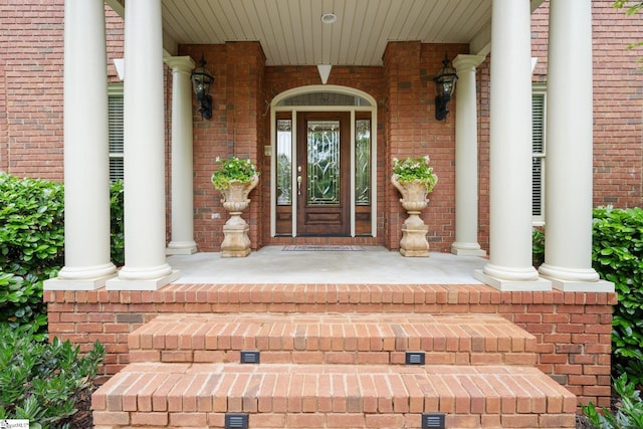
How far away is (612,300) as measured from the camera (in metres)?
2.44

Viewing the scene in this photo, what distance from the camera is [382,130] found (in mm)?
4996

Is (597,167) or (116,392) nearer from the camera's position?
(116,392)

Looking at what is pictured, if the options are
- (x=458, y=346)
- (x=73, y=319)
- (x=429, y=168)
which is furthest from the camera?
(x=429, y=168)

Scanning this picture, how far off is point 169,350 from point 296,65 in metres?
4.25

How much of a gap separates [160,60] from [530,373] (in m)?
3.48

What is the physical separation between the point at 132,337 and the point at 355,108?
4.26 m

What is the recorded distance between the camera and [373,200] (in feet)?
16.9

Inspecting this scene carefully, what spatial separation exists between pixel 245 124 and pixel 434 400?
151 inches

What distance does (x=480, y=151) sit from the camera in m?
4.62

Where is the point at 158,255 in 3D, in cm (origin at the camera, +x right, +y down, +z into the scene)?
(-130, 33, 266)

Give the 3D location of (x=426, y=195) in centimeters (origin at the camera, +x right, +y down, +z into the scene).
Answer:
(137, -25, 435)

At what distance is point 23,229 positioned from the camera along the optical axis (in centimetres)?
285

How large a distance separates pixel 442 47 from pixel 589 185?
279 cm

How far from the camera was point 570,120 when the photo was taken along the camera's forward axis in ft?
8.26

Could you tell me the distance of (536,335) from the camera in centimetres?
249

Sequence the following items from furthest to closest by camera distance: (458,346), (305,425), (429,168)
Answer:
(429,168) → (458,346) → (305,425)

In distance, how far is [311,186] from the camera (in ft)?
17.3

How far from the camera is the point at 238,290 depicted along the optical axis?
2514mm

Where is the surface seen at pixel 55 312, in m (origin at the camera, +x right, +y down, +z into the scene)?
(-2.00, 0.74, 2.51)

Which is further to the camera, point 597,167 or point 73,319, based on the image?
point 597,167

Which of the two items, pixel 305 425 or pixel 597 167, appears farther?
pixel 597 167

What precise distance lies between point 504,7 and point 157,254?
334 cm
